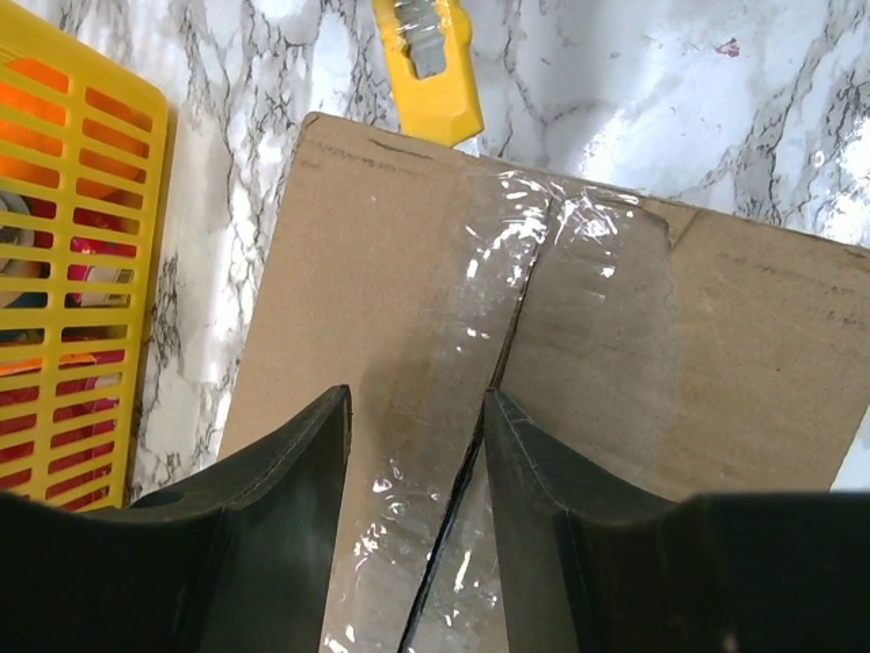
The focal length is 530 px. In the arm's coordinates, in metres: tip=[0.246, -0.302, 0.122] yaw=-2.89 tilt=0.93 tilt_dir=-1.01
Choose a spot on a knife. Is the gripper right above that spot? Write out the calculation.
Knife: pixel (427, 56)
Where the gripper would land: (422, 398)
Offset right in the picture ~ 0.010 m
Offset up in the picture ~ 0.089 m
Picture right, in the arm's axes = (cos(yaw), sin(yaw)) = (cos(-2.89), sin(-2.89)) = (-0.969, -0.249)
Picture up, in the arm's axes = (-sin(yaw), cos(yaw)) = (0.249, -0.969)
Move = offset right * picture right + offset up * picture up = 0.010 * (-0.969, -0.249) + 0.089 * (0.249, -0.969) = (0.012, -0.089) m
New position = tip + move = (0.246, -0.302) + (0.012, -0.089) = (0.258, -0.391) m
Length of the move = sqrt(0.012**2 + (-0.089)**2) = 0.090 m
Lined up (within 0.02 m)? 0.090 >= 0.02, so no
